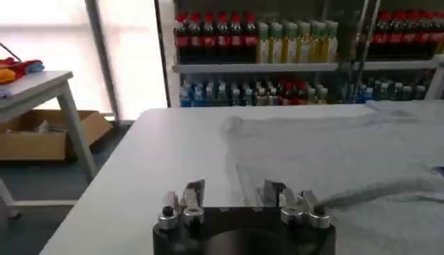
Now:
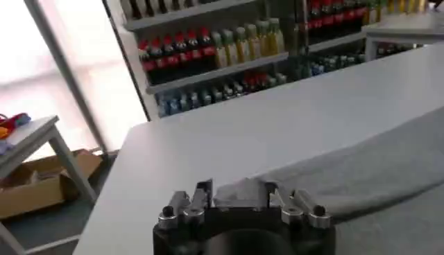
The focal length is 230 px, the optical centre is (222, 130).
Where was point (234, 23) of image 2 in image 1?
[286, 17]
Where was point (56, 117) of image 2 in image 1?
[70, 73]
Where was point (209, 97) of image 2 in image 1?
[237, 91]
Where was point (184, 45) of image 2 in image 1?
[225, 28]
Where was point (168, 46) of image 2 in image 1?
[208, 25]
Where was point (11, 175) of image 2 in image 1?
[21, 119]
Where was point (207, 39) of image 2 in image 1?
[252, 27]
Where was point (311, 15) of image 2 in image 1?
[376, 28]
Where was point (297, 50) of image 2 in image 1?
[350, 64]
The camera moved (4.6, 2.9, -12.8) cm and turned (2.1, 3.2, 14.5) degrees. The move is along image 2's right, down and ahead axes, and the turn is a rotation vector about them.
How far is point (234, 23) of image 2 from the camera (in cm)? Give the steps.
Match in image 1: (286, 17)
Lens distortion: small
Corrected for the turn = (286, 17) rotated by (-2.1, -3.2, -14.5) degrees = (243, 18)
Parallax in x = 243 - 234 = 9 px, too small to triangulate
Depth by eye ≈ 160.0 cm
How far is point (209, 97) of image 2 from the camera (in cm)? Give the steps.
Match in image 1: (237, 91)
Lens distortion: small
Corrected for the turn = (237, 91) rotated by (-2.1, -3.2, -14.5) degrees = (215, 99)
Parallax in x = 215 - 209 = 6 px, too small to triangulate
Depth by eye ≈ 144.2 cm
